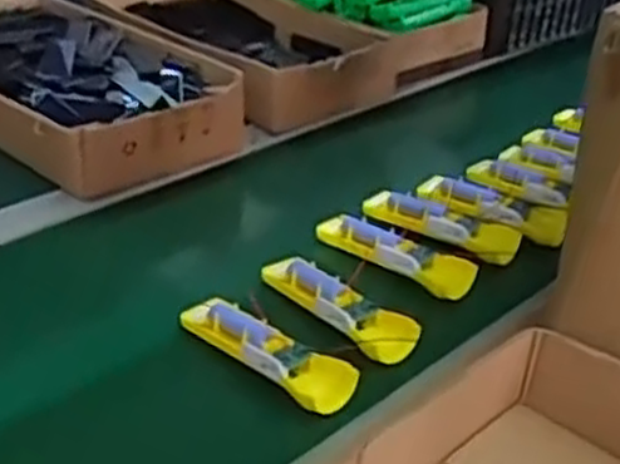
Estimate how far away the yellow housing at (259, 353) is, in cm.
75.1
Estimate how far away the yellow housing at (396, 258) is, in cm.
89.1
